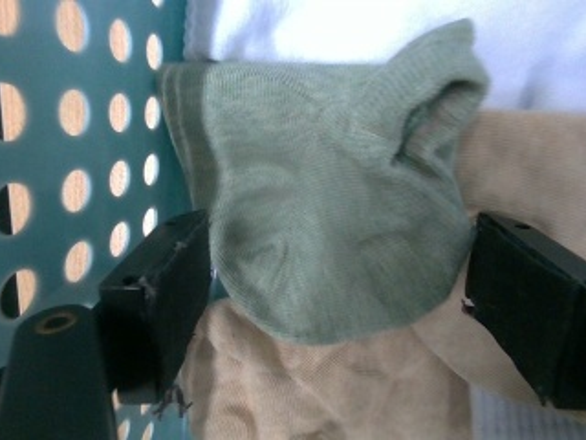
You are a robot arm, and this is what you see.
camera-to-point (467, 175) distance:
0.09 meters
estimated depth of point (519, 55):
0.11 meters
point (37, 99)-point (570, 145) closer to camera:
Point (37, 99)
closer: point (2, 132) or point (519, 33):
Point (2, 132)
